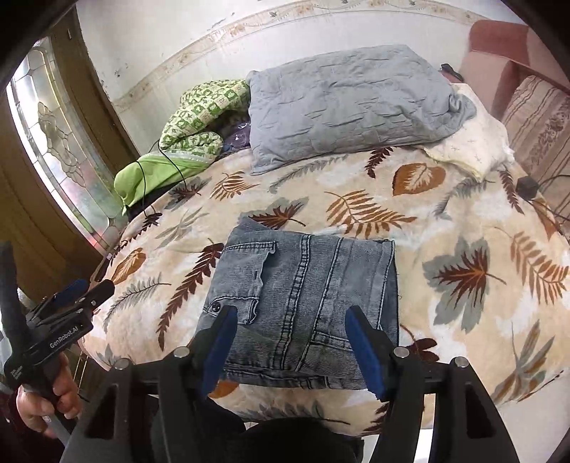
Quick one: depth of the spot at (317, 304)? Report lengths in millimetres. 229 mm
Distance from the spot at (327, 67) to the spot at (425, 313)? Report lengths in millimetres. 657 mm
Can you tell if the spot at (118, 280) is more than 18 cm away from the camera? yep
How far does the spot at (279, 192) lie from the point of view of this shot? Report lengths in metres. 0.483 m
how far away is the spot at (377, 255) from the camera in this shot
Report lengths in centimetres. 25.3 cm
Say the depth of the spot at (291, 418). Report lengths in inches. 8.3 in
